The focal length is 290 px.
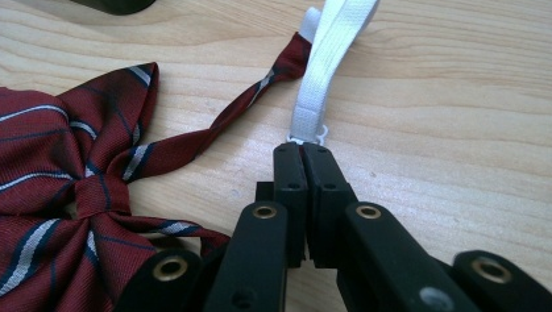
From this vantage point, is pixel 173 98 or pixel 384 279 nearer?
pixel 384 279

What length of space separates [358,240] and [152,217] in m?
0.075

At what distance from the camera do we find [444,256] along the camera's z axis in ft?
0.331

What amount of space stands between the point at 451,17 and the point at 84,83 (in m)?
0.185

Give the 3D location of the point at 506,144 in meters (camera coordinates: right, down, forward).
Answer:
(0.096, -0.005, 0.118)

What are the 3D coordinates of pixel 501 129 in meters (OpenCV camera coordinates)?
(0.096, -0.011, 0.121)

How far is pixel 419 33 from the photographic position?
0.480ft

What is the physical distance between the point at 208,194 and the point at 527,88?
0.490 feet

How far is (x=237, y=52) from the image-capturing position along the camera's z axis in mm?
145

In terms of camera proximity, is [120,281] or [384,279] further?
[120,281]

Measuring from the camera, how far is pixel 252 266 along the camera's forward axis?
0.054 m

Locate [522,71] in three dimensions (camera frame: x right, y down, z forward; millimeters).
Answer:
(116, -40, 134)

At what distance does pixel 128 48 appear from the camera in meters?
0.149

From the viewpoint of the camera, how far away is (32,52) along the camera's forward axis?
0.492 feet

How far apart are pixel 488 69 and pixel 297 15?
3.86 inches

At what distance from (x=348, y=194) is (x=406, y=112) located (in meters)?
0.071

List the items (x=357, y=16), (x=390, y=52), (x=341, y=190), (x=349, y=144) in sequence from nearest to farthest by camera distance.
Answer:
(x=341, y=190) → (x=357, y=16) → (x=349, y=144) → (x=390, y=52)

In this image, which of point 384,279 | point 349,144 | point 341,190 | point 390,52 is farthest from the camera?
point 390,52

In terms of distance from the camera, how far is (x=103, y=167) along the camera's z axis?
10.8cm

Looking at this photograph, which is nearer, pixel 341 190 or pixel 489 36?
pixel 341 190

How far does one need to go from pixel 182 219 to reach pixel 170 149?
27 mm

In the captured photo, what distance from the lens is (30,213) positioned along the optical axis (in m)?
0.100

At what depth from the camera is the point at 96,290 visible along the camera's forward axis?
9.3 cm
